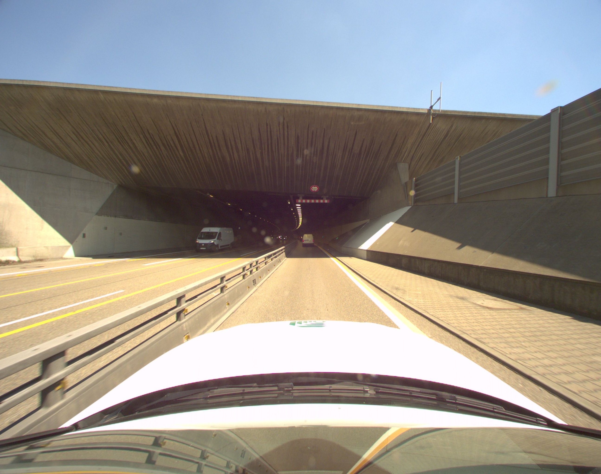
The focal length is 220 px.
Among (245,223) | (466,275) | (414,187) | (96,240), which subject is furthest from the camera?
(245,223)

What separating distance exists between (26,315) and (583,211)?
1272 cm

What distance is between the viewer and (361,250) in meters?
15.5

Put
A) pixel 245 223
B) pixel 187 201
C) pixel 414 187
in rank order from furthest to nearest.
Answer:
pixel 245 223
pixel 187 201
pixel 414 187

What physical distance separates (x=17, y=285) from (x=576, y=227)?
1634 cm

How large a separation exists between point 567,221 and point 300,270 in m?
8.34

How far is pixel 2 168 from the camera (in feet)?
46.8

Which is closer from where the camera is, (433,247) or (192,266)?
(433,247)

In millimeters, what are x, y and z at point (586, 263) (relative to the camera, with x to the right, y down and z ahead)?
(5737, 565, 4570)

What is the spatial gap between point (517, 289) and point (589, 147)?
14.2 feet

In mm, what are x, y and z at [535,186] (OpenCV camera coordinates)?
(7375, -1549, 7180)

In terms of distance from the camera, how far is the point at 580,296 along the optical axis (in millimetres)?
4452

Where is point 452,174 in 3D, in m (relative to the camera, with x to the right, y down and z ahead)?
(7.38, -3.02, 11.27)

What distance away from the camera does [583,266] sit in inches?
181

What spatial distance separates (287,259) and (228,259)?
4.21 meters

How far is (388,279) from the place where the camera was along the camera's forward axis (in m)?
7.87

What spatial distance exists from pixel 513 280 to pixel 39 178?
2586cm

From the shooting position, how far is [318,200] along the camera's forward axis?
2031 cm

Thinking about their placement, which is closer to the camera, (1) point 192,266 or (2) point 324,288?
(2) point 324,288

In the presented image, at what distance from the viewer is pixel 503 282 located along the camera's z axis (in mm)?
5939

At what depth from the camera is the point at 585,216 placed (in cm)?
540

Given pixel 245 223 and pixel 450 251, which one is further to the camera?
pixel 245 223

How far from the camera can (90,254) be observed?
657 inches
